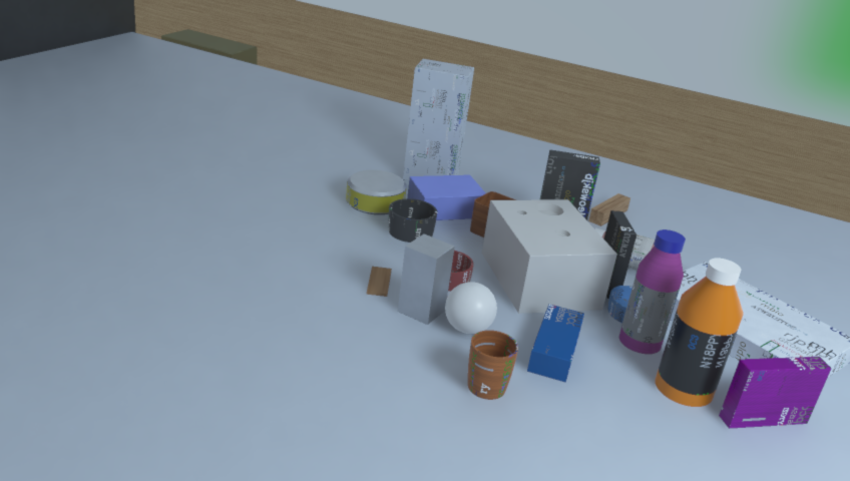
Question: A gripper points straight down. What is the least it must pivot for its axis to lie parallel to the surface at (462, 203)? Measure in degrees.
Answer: 0°

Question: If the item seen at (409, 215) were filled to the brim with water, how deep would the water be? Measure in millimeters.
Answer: 26 mm

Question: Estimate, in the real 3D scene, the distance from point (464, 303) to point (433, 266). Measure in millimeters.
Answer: 51 mm

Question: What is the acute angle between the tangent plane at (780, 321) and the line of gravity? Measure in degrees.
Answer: 90°

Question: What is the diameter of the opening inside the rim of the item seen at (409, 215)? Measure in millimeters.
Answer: 59 mm

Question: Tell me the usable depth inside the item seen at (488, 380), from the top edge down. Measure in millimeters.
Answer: 46 mm

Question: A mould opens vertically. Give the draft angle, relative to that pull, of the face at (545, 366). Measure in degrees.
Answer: 0°

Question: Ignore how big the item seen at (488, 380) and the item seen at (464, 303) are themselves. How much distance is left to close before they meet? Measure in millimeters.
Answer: 50 mm

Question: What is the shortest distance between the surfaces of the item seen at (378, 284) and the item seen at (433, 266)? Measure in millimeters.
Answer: 27 mm

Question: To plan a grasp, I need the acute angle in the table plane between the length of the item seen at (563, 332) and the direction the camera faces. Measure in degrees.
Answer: 15°

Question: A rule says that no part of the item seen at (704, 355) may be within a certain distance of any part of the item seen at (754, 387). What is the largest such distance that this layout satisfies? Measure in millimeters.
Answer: 17 mm

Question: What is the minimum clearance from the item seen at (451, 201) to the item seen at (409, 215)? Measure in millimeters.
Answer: 7 mm

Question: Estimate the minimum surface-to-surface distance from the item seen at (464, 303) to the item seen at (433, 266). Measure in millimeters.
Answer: 10 mm

